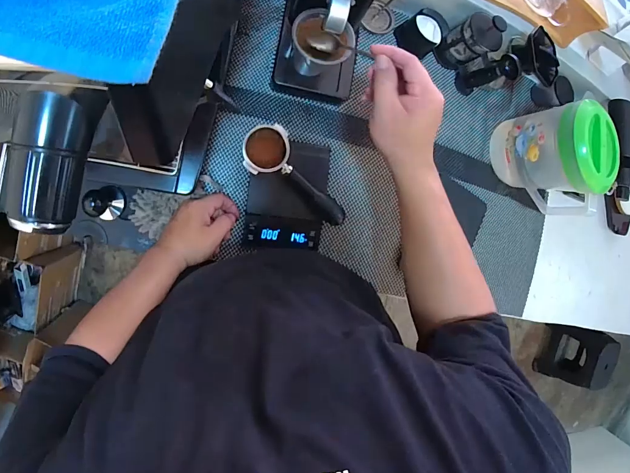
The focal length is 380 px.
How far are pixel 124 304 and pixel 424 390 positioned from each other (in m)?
0.374

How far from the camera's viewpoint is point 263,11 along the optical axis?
0.584m

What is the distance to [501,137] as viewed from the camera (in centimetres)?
70.6

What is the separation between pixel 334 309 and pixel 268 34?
0.487m

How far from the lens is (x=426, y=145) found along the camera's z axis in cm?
40.0

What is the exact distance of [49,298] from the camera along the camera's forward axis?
39.35 inches

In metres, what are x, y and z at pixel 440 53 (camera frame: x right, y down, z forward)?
(0.267, -0.358, 0.659)

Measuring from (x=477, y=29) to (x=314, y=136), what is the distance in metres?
0.359

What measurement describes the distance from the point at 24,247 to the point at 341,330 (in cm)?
101.2

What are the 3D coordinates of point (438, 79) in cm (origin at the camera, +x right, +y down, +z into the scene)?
(26.0, -30.9, 68.1)

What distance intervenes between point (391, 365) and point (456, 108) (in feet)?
1.957

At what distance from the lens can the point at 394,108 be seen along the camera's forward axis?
383 mm

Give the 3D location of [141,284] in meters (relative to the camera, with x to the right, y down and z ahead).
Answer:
(-0.232, 0.066, 0.465)

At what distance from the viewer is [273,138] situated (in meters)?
0.529

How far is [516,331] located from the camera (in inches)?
77.70

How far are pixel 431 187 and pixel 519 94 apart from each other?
0.532 m

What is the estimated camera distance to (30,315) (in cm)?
94.9

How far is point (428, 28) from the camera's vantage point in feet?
1.898
